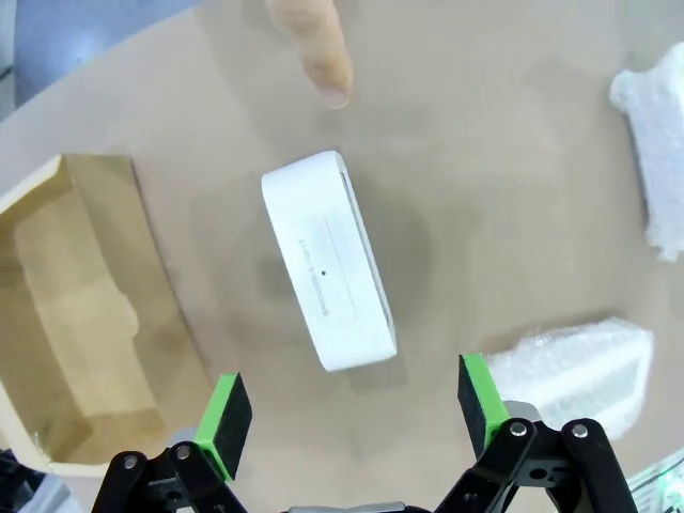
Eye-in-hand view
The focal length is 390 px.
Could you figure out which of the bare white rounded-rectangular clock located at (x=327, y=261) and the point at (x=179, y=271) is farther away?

Farther: the point at (x=179, y=271)

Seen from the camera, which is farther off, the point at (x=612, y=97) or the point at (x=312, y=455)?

The point at (x=312, y=455) is deeper.

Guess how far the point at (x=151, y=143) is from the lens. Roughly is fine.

The point at (x=151, y=143) sits about 11 inches away.

